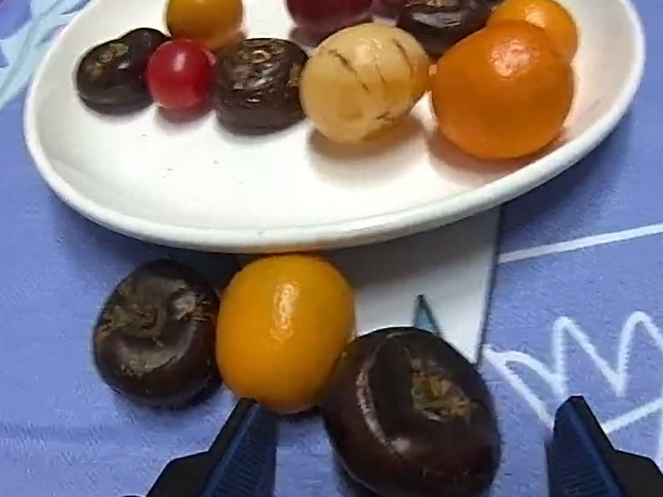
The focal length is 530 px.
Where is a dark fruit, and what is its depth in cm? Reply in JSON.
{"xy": [410, 420], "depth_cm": 10.4}
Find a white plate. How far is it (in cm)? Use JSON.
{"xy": [178, 189], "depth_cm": 16.7}
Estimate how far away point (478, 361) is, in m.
0.141
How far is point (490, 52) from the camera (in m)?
0.141
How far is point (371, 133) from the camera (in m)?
0.160
